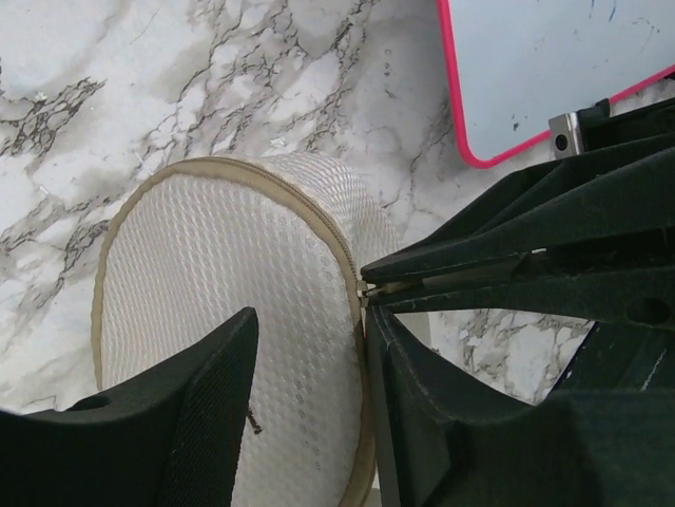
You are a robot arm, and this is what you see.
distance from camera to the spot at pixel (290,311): 14.8 centimeters.
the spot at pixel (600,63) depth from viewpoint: 35.1 centimeters.
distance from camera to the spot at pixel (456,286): 13.9 centimeters.
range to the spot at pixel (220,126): 30.7 centimeters.
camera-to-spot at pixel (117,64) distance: 29.4 centimeters.
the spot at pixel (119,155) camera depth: 28.4 centimeters.
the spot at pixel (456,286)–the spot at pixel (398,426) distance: 6.7 centimeters.
